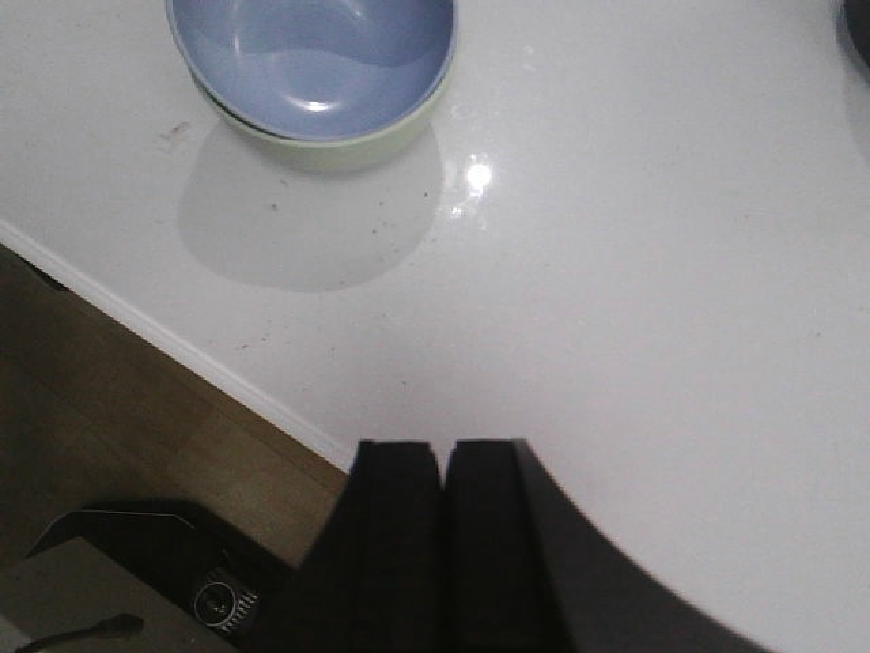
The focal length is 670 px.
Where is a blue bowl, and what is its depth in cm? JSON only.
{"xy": [321, 71], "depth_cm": 37.6}
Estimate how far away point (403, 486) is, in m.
0.098
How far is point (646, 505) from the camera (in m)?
0.309
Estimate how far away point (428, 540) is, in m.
0.087
